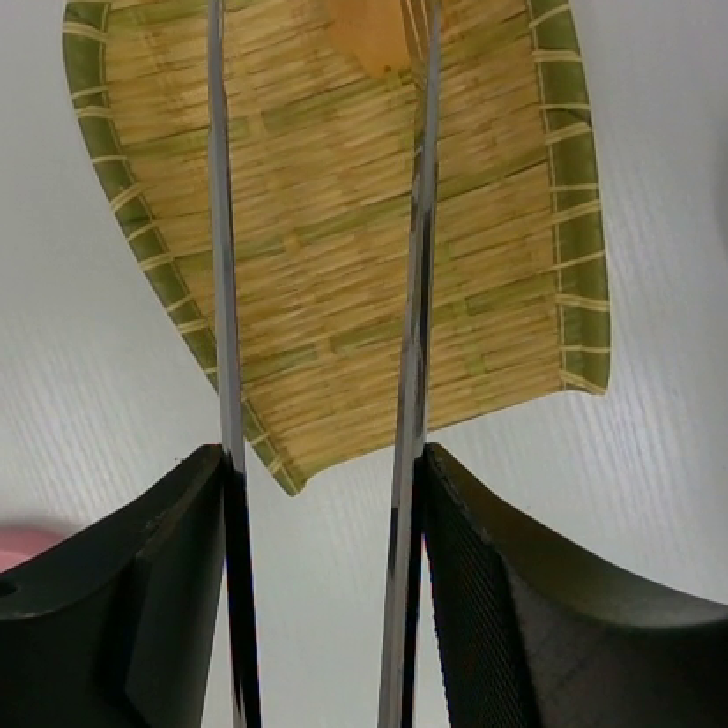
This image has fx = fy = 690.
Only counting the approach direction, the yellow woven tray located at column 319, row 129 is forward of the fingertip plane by 6.2 in.
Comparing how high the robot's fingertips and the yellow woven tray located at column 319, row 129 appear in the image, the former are lower.
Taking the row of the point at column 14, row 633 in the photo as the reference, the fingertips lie above it.
